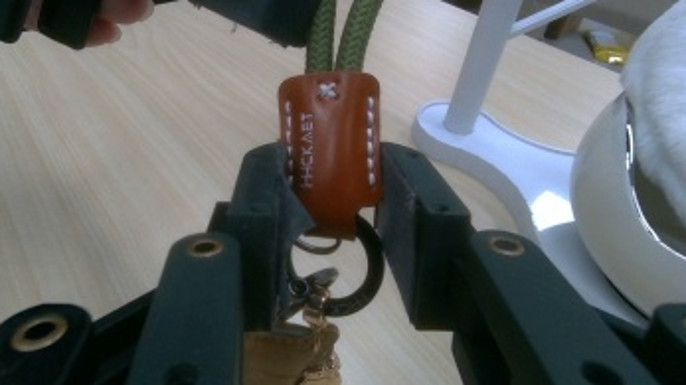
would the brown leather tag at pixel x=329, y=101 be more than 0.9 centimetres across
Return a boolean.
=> true
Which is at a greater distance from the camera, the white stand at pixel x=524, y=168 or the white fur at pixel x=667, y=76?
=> Probably the white stand.
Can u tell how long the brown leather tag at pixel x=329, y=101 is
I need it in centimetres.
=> I'd put the brown leather tag at pixel x=329, y=101 at 3.4 centimetres.
